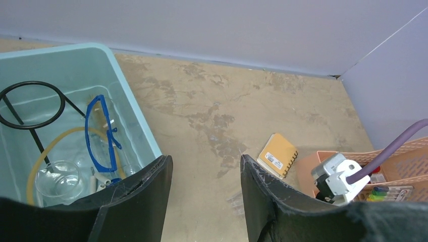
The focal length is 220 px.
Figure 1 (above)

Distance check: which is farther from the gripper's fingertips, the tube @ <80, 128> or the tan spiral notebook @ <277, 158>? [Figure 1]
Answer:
tan spiral notebook
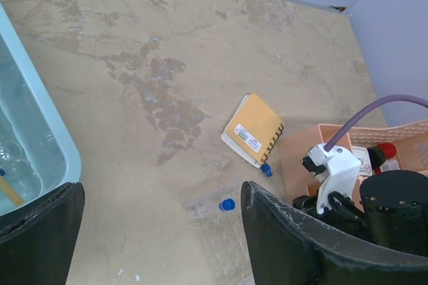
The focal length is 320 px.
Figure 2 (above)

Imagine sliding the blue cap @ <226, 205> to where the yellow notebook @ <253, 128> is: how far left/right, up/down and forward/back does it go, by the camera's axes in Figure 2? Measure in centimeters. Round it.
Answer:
right by 5, then up by 11, then forward by 6
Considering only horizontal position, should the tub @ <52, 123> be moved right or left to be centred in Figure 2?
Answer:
right
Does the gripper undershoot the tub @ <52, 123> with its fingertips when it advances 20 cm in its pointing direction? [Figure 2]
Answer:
no
